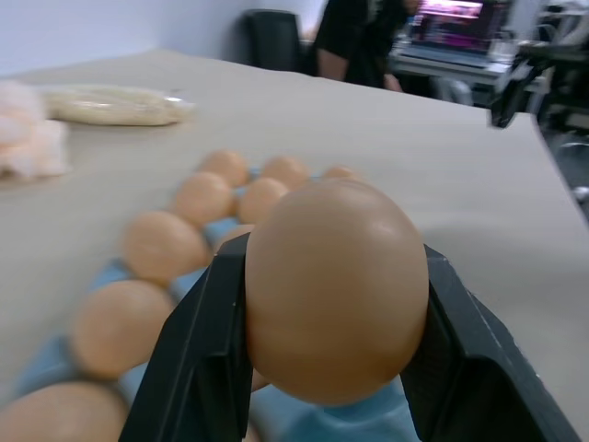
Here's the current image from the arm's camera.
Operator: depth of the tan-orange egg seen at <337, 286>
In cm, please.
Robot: It's roughly 6.3 cm from the lens.
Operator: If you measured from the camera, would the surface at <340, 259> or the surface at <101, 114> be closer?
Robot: That would be the surface at <340, 259>.
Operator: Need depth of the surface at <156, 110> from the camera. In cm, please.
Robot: Estimated at 43.9 cm.
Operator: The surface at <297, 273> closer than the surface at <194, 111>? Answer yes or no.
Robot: yes
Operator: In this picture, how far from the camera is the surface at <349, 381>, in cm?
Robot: I'd estimate 6.5 cm.
